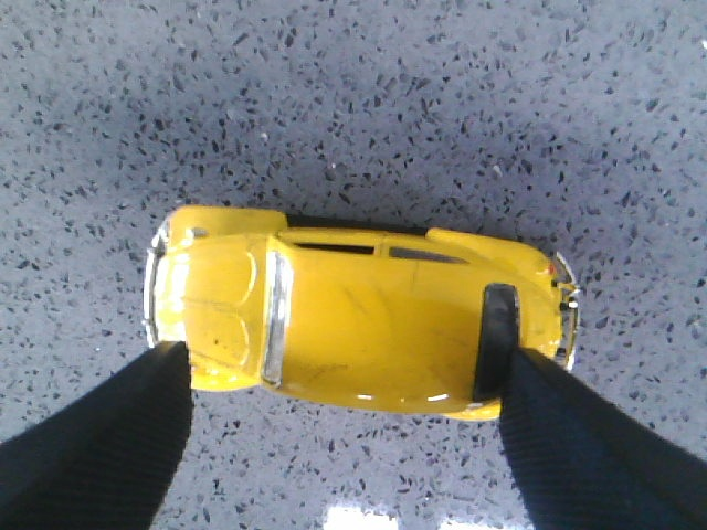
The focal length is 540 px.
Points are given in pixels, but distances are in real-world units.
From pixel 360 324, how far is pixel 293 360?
0.69 inches

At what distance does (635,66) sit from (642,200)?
35 mm

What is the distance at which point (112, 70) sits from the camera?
15.5cm

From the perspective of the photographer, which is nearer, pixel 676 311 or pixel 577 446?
pixel 577 446

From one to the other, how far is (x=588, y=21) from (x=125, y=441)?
5.71 inches

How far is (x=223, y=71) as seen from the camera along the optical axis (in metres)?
0.15

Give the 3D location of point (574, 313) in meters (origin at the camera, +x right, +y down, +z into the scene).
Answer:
(0.060, 0.016, 0.147)

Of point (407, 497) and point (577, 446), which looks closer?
point (577, 446)

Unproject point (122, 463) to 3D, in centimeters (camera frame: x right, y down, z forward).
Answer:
(-3.5, 3.3, 8.5)

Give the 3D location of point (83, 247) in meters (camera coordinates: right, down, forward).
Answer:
(-0.078, -0.001, 0.160)

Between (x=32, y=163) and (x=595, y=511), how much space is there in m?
0.16

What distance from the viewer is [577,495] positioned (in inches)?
3.39

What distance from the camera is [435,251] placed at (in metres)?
0.12

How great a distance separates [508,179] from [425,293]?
51 mm

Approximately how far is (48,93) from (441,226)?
0.388 ft

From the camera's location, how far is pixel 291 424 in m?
0.16

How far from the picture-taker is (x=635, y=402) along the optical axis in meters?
0.15

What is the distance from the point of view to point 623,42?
0.14 m

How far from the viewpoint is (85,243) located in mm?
160

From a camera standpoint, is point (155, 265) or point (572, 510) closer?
point (572, 510)

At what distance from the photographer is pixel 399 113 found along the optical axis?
150 mm
